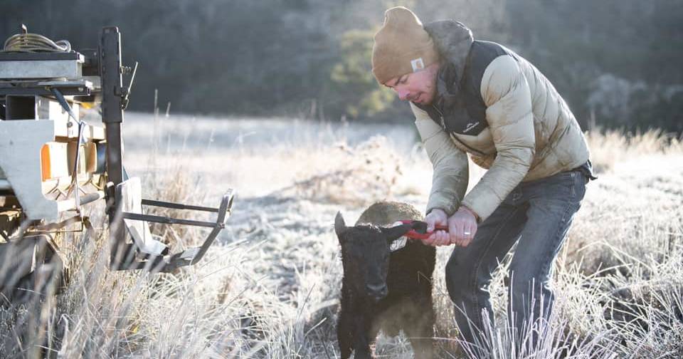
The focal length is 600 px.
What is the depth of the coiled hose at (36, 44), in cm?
303.9
